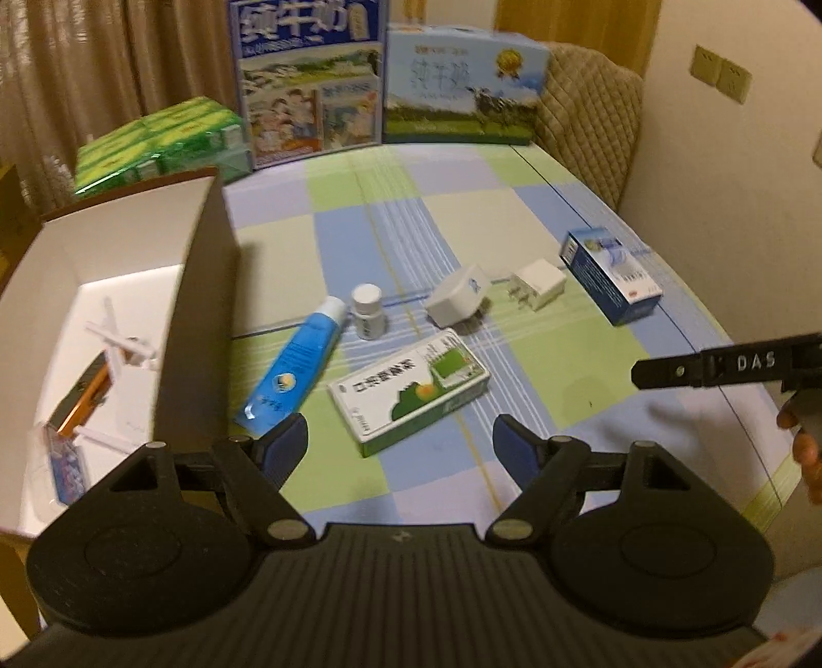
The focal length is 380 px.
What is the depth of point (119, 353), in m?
0.263
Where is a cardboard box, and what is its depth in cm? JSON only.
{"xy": [615, 279], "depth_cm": 36.0}
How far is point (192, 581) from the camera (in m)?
0.042
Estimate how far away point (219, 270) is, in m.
0.318
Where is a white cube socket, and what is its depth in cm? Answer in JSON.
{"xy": [461, 293], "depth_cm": 32.5}
